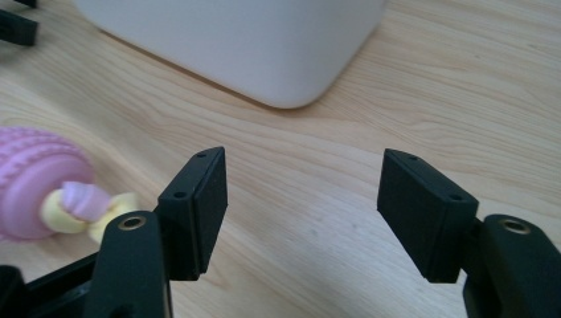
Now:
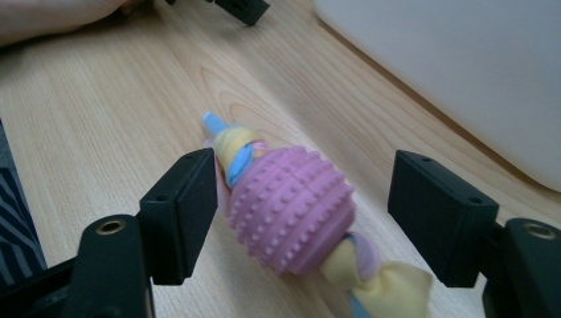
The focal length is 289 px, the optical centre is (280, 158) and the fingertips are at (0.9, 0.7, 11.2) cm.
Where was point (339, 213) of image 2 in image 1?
[34, 167]
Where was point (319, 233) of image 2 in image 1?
[8, 187]
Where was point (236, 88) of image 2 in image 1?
[11, 105]
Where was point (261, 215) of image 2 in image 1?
out of view
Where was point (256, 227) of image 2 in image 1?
out of view
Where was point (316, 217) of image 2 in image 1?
[2, 174]
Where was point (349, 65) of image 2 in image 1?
[126, 59]
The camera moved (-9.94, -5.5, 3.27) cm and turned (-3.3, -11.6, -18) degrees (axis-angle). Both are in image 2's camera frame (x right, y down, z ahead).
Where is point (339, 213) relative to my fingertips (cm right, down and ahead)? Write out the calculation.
In image 1: (34, 167)
Lens distortion: small
With the camera's turn undone = (34, 167) rotated by (3.3, 11.6, 18) degrees = (129, 92)
Shift in x = 129 - 339 = -210 px
Pixels from centre = 129 - 280 = -151 px
Depth = (focal length * move right - pixels from centre * move ahead) / shift = (289 * (-9.94) - (-151) * 3.27) / (-210) = (-2872.66 - (-493.77)) / (-210) = -2378.89 / (-210) = 11.3 cm
Right of the camera = (x - centre x) * depth / focal length = (339 - 280) * 11.3 / 289 = 2.3 cm
Down from the camera = (y - centre y) * depth / focal length = (213 - 158) * 11.3 / 289 = 2.2 cm
Offset = (right, down, depth) - fingertips = (2.3, 2.2, 11.3) - (0.9, 0.7, 11.2) = (1.4, 1.5, 0.1) cm
Would closing now pinch that exact spot? maybe
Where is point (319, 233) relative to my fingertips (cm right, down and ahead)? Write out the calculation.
In image 1: (8, 187)
Lens distortion: small
With the camera's turn undone = (8, 187) rotated by (3.3, 11.6, 18) degrees = (106, 103)
Shift in x = 106 - 319 = -213 px
Pixels from centre = 106 - 280 = -174 px
Depth = (focal length * move right - pixels from centre * move ahead) / shift = (289 * (-9.94) - (-174) * 3.27) / (-213) = (-2872.66 - (-568.98)) / (-213) = -2303.68 / (-213) = 10.8 cm
Right of the camera = (x - centre x) * depth / focal length = (319 - 280) * 10.8 / 289 = 1.5 cm
Down from the camera = (y - centre y) * depth / focal length = (233 - 158) * 10.8 / 289 = 2.8 cm
Offset = (right, down, depth) - fingertips = (1.5, 2.8, 10.8) - (0.9, 0.7, 11.2) = (0.6, 2.1, -0.4) cm
Would closing now pinch that exact spot? no
